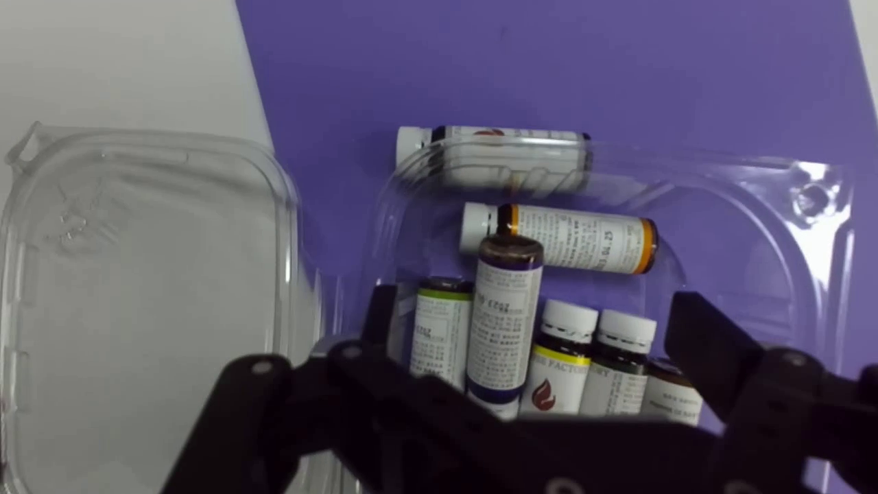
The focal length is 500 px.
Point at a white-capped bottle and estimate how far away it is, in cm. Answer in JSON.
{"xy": [614, 390], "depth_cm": 19.9}
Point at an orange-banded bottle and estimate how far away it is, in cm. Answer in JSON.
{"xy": [592, 241], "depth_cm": 19.7}
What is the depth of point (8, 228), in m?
0.226
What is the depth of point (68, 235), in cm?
22.5
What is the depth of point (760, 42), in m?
0.219
